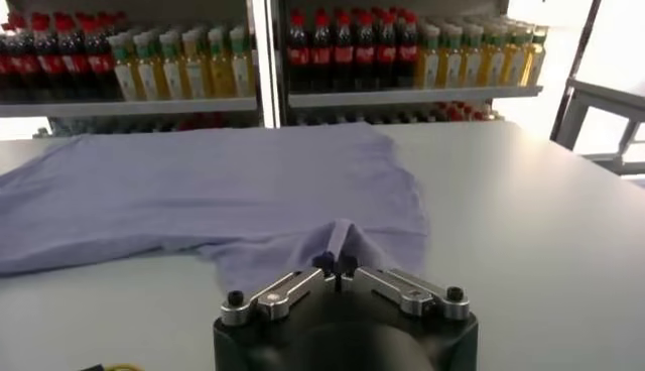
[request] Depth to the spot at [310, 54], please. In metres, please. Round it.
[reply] About 1.05 metres
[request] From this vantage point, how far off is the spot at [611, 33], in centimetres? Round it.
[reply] About 118 centimetres
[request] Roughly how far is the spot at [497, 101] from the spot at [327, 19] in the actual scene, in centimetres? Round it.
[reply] About 82 centimetres
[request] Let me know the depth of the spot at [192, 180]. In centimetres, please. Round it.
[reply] About 44 centimetres
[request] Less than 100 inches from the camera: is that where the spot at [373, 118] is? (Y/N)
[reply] Y
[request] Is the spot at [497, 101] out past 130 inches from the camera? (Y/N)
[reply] N
